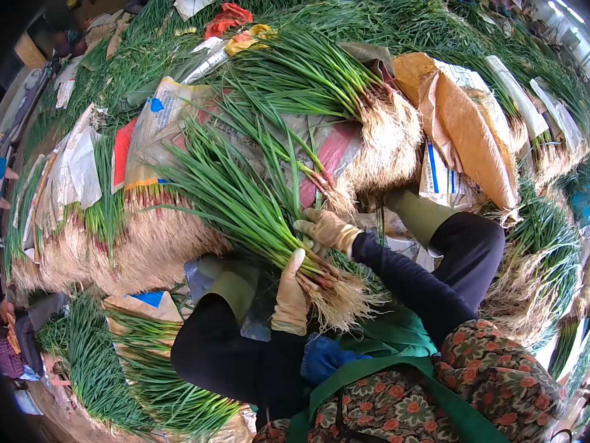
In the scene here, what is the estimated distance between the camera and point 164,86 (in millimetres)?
595

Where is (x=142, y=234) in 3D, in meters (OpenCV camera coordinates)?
(-0.403, 0.034, 0.499)

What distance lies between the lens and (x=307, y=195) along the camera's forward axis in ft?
1.85

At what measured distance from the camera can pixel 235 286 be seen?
0.48 meters

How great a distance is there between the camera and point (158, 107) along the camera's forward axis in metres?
0.55

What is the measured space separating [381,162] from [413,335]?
0.44 meters

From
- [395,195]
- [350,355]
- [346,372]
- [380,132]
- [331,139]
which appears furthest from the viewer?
[395,195]

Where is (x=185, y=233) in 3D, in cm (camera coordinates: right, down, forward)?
(-29.1, 3.0, 54.9)

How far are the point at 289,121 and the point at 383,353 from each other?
23.18 inches

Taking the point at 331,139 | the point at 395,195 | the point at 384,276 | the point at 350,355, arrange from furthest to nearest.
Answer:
1. the point at 395,195
2. the point at 331,139
3. the point at 384,276
4. the point at 350,355

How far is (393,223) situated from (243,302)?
1.932ft

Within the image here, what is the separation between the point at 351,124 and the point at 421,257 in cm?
51.5

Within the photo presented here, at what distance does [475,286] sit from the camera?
1.086 feet

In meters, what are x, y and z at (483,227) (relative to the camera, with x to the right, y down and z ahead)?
(0.388, 0.012, 0.350)

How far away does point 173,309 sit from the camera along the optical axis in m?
0.70

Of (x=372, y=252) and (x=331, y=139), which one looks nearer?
(x=372, y=252)

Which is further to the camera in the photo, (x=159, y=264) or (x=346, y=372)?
(x=159, y=264)

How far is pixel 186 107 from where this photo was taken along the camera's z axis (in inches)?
23.05

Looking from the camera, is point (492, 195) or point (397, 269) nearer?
point (397, 269)

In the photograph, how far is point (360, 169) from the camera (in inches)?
22.97

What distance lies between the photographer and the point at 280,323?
37.7 cm

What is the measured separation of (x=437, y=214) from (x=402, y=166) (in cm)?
17.4

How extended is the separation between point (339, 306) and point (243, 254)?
39.4cm
